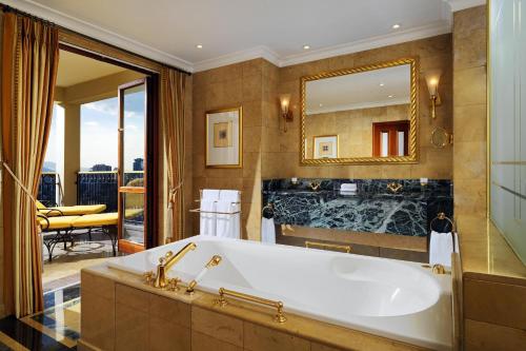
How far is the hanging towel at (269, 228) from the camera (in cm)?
336.4
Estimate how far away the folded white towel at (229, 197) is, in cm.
343.9
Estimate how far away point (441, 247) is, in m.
2.455
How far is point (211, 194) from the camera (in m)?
3.545
